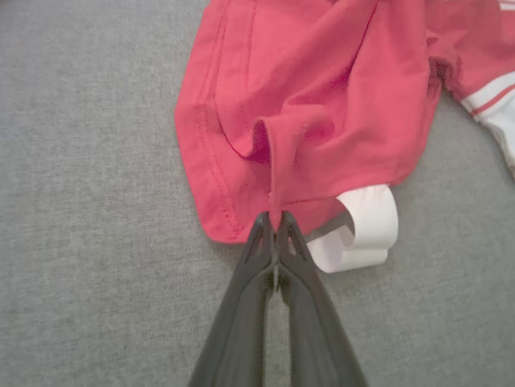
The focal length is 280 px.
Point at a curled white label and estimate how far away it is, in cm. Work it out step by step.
Location: (364, 229)
Endpoints: (321, 235), (397, 220)
Apparent size = sqrt((397 - 321)^2 + (235 - 220)^2) = 77 px
Physical size ≈ 3.3 cm
Distance = focal length * physical size / apparent size = 280 * 3.3 / 77 = 12.0 cm
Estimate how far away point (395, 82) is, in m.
0.14
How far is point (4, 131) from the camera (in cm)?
12.5
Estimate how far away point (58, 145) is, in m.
0.13
